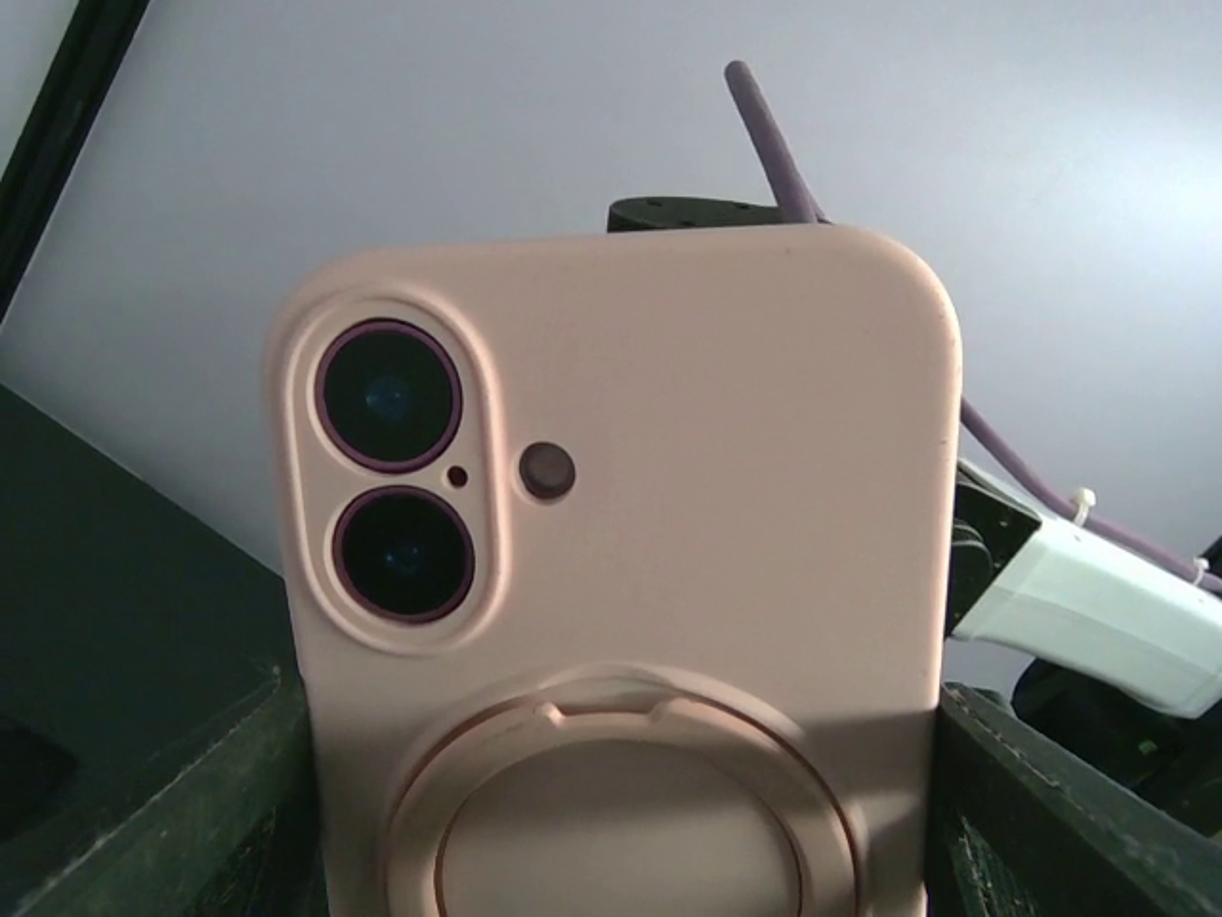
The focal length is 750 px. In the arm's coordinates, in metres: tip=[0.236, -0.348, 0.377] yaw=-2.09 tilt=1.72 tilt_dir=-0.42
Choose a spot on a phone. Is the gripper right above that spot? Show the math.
Phone: pixel (617, 488)
Where the gripper would land: (617, 723)
Error right in the image ≈ -0.019 m
Error up in the image ≈ -0.004 m
Image right, in the arm's axes = (cos(yaw), sin(yaw)) = (cos(-2.09), sin(-2.09)) = (-0.496, -0.868)
Image up, in the arm's axes = (-sin(yaw), cos(yaw)) = (0.868, -0.496)
Move = error right · image right + error up · image up = -0.019 · (-0.496, -0.868) + (-0.004) · (0.868, -0.496) = (0.006, 0.018) m
Goal = tip + move = (0.236, -0.348) + (0.006, 0.018) = (0.242, -0.330) m
Length of the move = √(0.006² + 0.018²) = 0.019 m
Lined up (within 0.02 m)? 0.019 < 0.02, so yes
